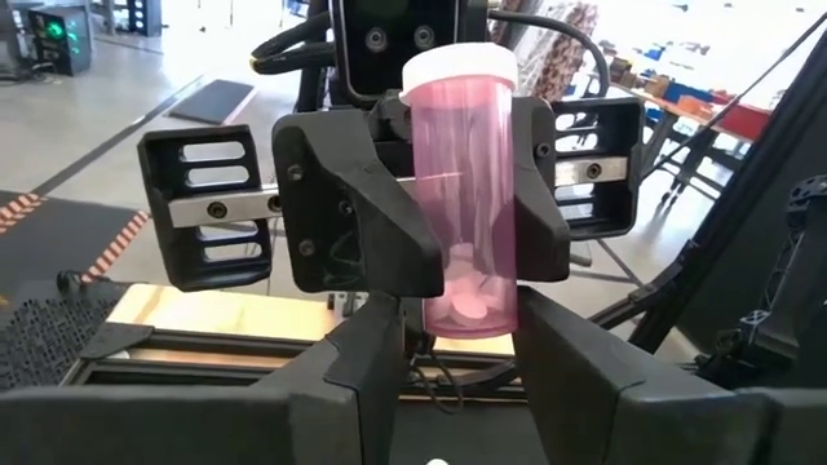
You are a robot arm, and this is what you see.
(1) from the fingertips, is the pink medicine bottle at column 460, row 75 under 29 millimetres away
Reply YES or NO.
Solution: NO.
